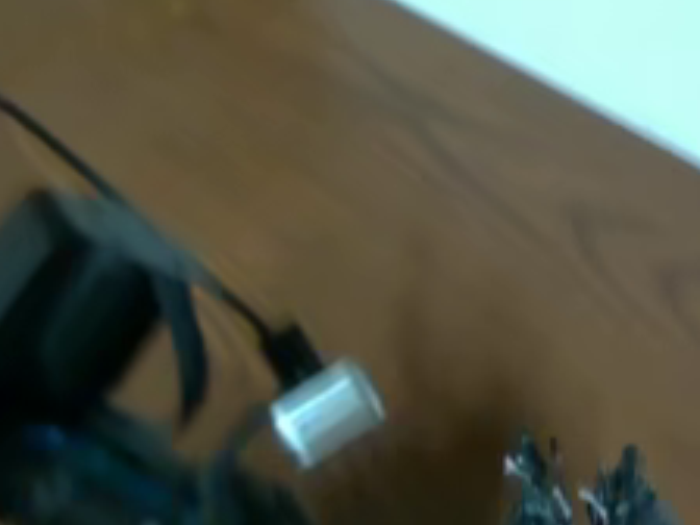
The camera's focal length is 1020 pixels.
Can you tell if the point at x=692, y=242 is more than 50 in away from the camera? no
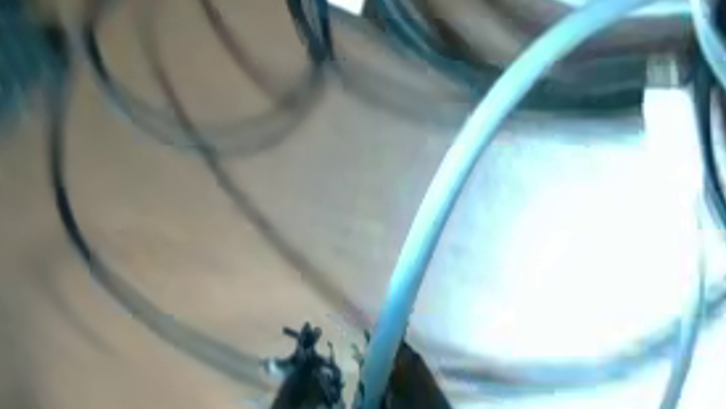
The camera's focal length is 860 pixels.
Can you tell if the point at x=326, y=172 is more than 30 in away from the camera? no
